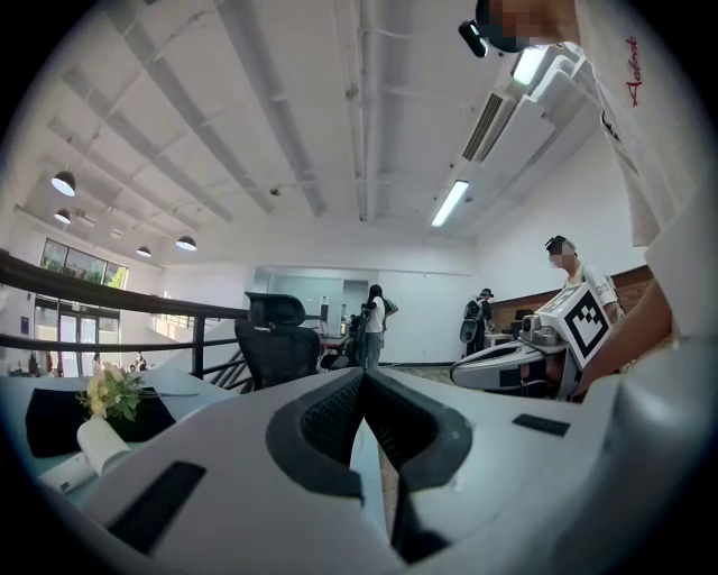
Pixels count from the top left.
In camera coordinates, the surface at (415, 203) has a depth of 3.45 m.
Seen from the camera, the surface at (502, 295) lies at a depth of 2.96 m.
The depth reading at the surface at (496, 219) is 3.08 m.
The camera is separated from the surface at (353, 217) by 4.20 m.
